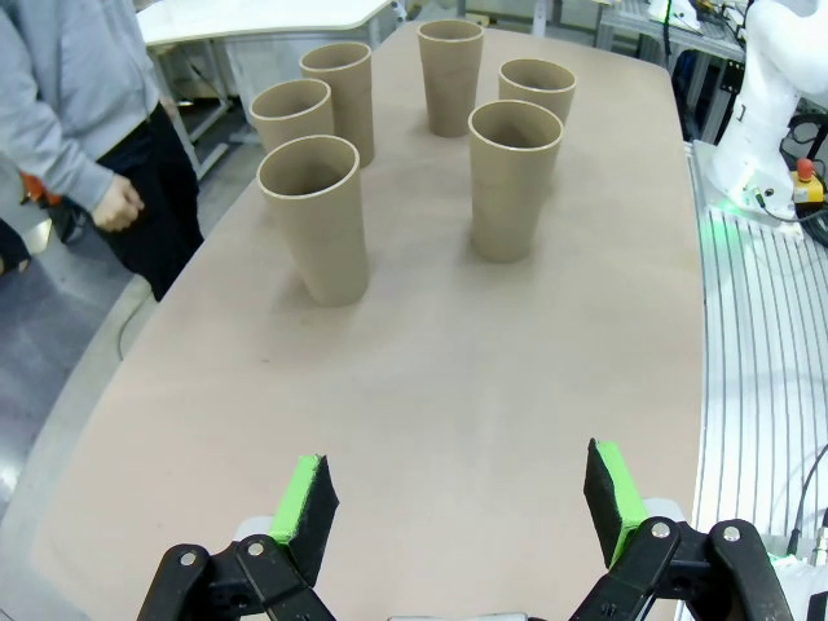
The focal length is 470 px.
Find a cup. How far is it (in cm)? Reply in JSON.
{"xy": [308, 177], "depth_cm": 42.4}
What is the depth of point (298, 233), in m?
0.383
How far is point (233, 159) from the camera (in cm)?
213.6
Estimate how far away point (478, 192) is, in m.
0.448
